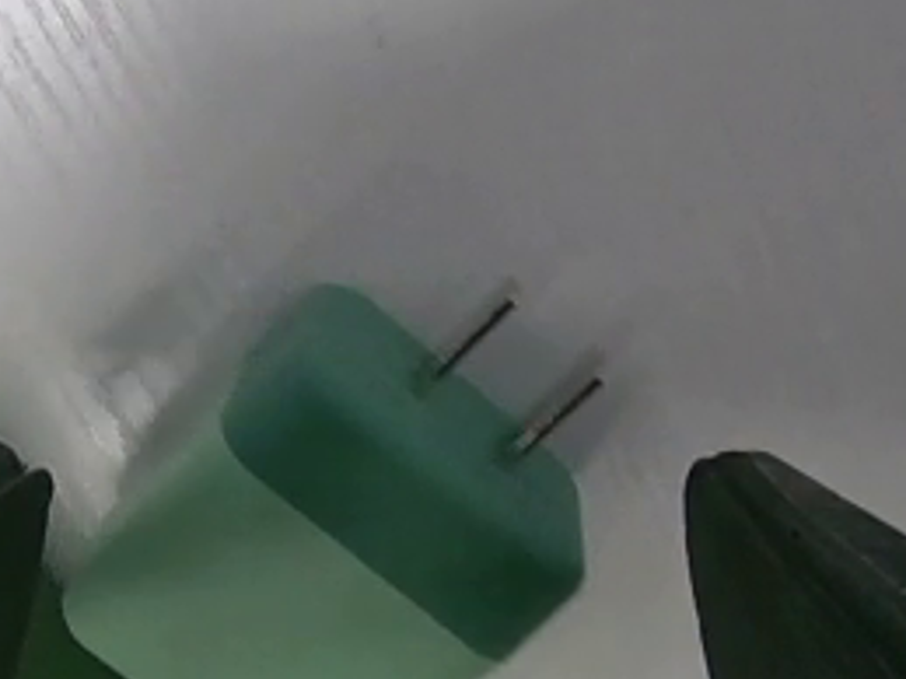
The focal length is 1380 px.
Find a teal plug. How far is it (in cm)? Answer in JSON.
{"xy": [365, 533], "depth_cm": 14.5}
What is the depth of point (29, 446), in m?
0.174
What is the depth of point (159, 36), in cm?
15.5
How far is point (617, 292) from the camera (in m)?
0.161
